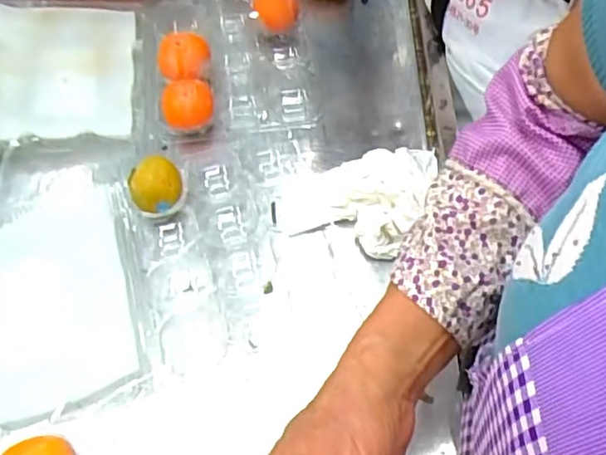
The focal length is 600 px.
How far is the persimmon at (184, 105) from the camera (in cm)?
61.1
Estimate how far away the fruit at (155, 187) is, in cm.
54.7
